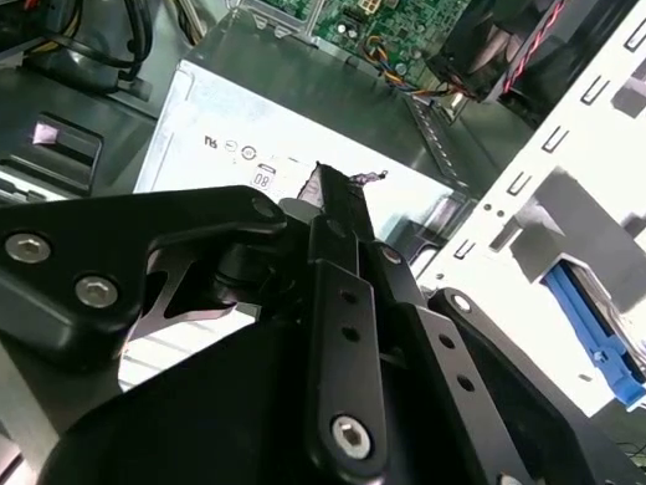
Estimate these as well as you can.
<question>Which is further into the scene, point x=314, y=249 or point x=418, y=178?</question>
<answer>point x=418, y=178</answer>
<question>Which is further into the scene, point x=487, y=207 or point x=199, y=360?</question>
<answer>point x=487, y=207</answer>
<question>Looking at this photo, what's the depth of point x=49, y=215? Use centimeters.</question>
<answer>7.9 centimetres</answer>
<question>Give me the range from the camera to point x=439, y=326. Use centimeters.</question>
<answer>9.5 centimetres</answer>
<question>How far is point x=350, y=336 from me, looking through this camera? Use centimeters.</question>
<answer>8.3 centimetres</answer>
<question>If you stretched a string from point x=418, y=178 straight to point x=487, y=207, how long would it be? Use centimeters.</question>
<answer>3.2 centimetres</answer>
